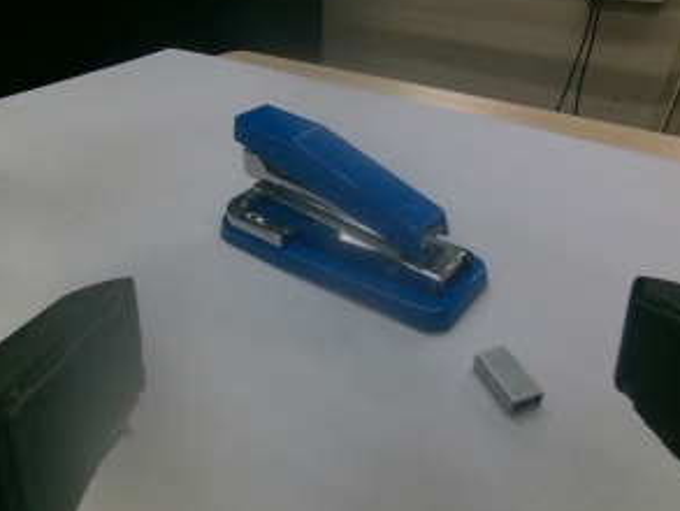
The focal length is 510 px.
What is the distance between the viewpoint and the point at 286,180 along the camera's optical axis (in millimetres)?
244

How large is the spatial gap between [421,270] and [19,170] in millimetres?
284

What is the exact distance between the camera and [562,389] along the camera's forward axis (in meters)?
0.181

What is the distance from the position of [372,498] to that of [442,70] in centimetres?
149.5

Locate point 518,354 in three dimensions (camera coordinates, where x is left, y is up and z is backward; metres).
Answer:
(-0.069, -0.038, -0.195)

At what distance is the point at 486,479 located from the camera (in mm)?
154

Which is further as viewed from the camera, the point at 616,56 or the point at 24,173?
the point at 616,56

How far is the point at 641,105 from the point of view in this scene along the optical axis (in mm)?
1274

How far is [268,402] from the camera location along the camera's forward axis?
179 mm

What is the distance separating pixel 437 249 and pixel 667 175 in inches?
7.46

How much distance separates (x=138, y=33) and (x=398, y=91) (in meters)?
0.578

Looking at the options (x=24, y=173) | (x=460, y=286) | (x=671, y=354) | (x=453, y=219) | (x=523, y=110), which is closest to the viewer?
(x=671, y=354)

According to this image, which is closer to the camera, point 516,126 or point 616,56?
point 516,126

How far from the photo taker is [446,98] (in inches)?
19.32

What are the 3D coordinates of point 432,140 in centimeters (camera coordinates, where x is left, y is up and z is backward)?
(-6.5, 8.1, -35.7)

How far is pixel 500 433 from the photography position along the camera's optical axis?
16.7 centimetres

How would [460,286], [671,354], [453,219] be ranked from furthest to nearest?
[453,219] > [460,286] > [671,354]

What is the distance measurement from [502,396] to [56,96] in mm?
464

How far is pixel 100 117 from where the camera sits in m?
0.410

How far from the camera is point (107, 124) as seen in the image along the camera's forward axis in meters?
0.397

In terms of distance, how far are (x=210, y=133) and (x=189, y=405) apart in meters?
0.249

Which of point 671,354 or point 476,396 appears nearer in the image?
point 671,354

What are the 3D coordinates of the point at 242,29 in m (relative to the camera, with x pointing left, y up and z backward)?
(0.205, 0.476, -1.060)
